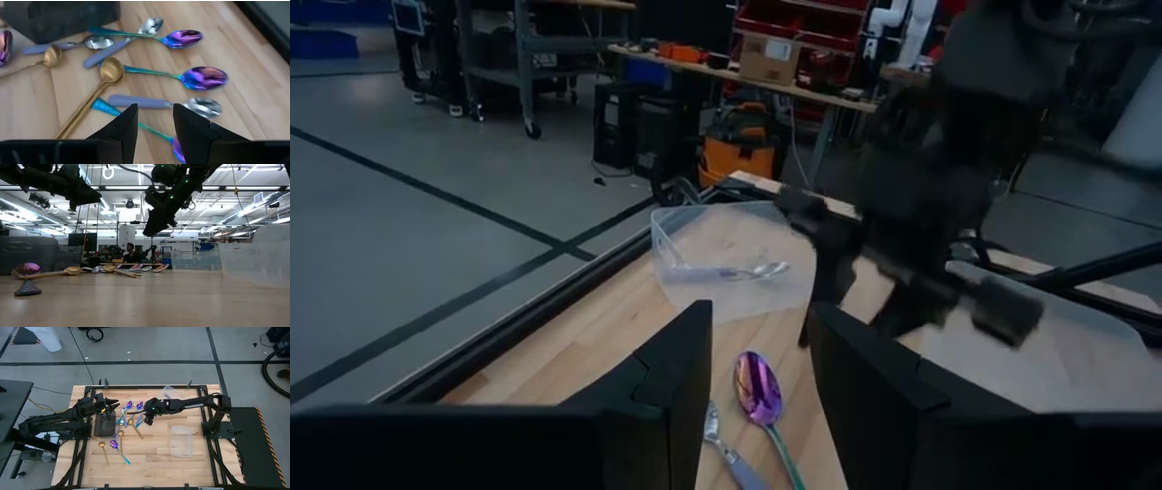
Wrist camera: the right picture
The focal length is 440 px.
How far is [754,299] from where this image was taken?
1.730ft

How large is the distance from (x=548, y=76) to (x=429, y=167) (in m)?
1.219

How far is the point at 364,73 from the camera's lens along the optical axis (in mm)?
3967

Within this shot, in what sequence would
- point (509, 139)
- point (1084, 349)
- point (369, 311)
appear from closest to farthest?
point (1084, 349)
point (369, 311)
point (509, 139)

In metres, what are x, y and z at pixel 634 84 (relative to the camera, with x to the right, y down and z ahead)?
(-0.644, -1.124, 2.986)

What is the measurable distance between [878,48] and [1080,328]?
2218mm

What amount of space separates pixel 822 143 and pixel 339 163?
287.8cm

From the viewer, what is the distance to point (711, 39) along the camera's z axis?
357.0cm

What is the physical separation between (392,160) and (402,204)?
2.096ft

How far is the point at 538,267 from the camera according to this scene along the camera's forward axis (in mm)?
1914

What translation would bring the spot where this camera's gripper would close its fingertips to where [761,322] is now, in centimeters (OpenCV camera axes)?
(2.5, 6.2, 38.3)

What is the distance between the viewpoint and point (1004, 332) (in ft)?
0.808

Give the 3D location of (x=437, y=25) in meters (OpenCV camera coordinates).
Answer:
(-2.149, -1.656, 3.220)

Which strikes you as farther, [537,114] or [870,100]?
[537,114]

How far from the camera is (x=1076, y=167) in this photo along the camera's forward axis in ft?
16.664

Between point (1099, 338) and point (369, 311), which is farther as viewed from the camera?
point (369, 311)

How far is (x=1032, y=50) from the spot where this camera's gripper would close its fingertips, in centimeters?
21.0

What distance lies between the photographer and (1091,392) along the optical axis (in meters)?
0.479

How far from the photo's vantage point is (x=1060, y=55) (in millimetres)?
215

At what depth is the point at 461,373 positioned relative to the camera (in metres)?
0.356

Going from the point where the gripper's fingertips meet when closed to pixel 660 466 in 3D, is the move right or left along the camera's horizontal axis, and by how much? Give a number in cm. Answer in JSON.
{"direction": "left", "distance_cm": 1.9}

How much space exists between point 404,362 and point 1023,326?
1.661m

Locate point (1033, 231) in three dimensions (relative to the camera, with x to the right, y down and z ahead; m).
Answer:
(2.170, -0.122, 3.116)

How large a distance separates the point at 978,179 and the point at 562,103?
4.484 m

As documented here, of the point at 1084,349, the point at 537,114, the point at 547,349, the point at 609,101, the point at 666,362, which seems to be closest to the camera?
the point at 666,362

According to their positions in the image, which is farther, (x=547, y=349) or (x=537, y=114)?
(x=537, y=114)

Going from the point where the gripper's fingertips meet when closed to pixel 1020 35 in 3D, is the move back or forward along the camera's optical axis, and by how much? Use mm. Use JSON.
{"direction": "forward", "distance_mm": 105}
